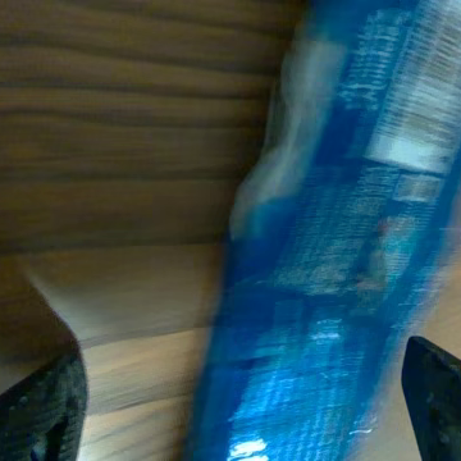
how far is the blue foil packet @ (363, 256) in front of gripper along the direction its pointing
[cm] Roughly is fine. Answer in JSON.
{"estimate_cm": 2}
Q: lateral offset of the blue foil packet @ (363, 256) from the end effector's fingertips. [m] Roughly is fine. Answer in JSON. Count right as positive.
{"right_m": 0.03}
